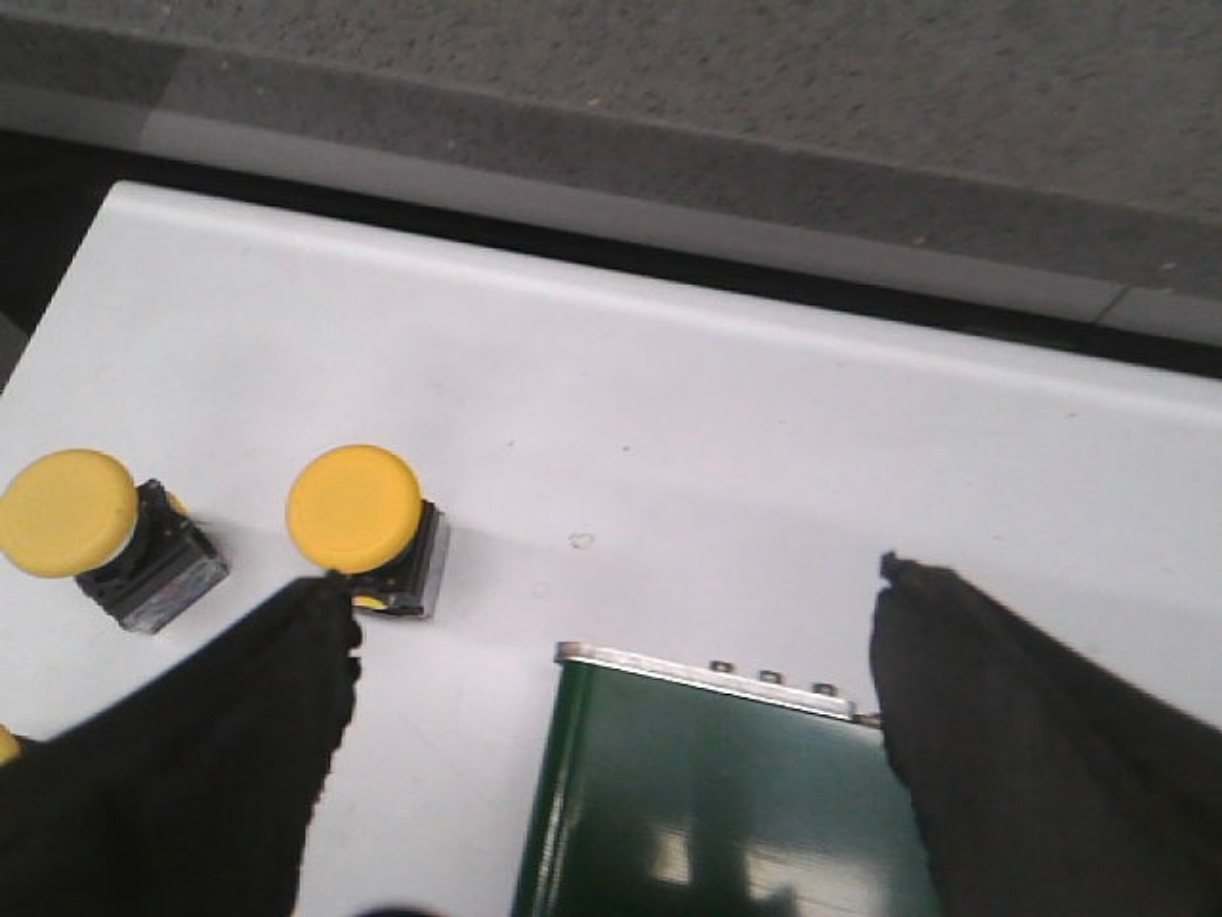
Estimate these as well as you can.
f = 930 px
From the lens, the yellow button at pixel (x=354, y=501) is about 26.9 centimeters away.
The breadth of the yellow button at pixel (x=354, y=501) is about 3.8 centimeters.
